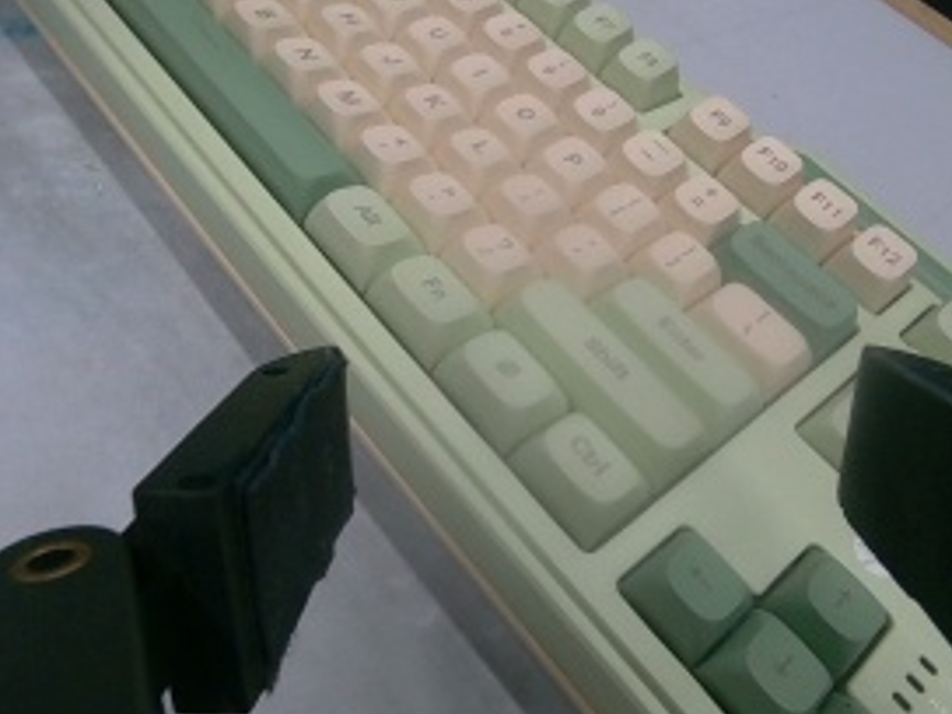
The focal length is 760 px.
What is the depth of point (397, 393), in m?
0.149
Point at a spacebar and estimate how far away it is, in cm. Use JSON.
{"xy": [288, 155], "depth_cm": 16.8}
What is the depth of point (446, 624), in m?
0.144
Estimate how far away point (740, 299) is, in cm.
17.4
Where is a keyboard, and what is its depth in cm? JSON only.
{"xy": [603, 281], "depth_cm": 17.0}
